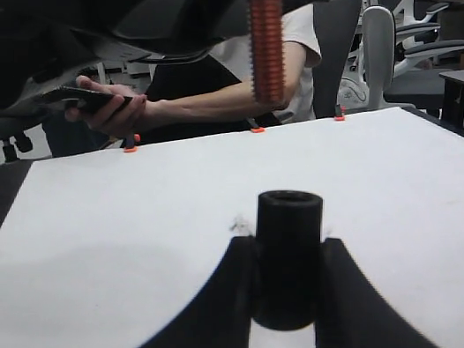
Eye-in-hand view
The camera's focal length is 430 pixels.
How far does the sleeve extend at its longest?
1. 7 centimeters
2. 3 centimeters
3. 34 centimeters
4. 16 centimeters
2.
